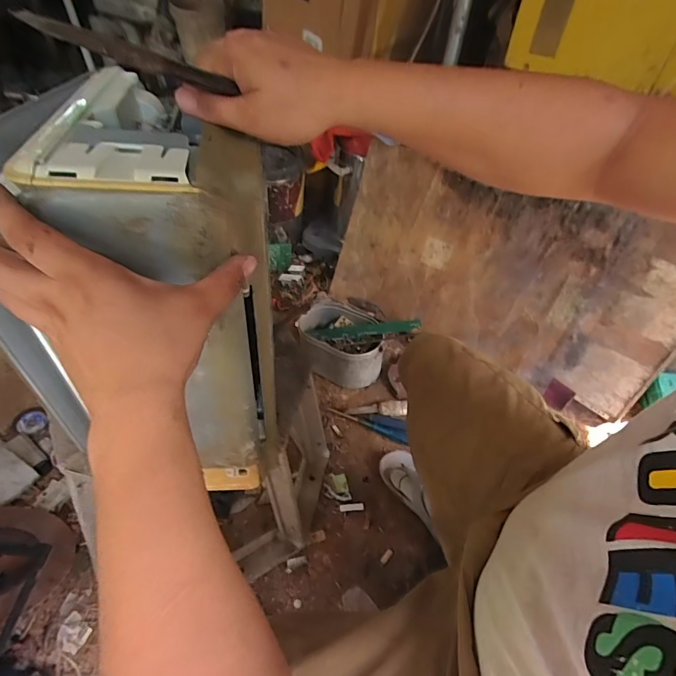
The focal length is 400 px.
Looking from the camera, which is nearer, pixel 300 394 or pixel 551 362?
pixel 300 394

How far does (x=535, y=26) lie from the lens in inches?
46.23

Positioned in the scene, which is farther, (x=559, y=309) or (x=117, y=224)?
(x=559, y=309)

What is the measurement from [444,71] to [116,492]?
0.336m

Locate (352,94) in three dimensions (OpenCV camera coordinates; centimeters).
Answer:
(1.1, -17.2, 28.4)

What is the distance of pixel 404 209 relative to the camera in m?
1.150

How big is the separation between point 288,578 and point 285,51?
84.2 cm

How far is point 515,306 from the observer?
108.2 centimetres

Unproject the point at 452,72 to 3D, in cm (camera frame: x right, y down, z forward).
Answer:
(8.2, -19.1, 29.1)

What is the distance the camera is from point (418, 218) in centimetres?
114.9

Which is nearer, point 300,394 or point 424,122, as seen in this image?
point 424,122

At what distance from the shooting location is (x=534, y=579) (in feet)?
0.896

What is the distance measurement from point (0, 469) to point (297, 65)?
998 millimetres

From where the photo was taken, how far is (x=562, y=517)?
0.930 feet

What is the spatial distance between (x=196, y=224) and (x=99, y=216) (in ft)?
0.186

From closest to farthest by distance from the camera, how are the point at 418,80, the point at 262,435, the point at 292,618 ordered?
the point at 418,80, the point at 292,618, the point at 262,435

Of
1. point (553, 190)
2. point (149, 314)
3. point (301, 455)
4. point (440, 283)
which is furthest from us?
point (440, 283)

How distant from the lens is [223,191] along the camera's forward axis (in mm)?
250

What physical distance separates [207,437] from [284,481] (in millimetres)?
275

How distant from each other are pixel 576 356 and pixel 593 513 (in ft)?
3.023

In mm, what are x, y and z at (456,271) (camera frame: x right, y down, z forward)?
(333, -189, 1135)

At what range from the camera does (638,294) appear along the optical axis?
944mm

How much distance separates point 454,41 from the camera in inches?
49.80
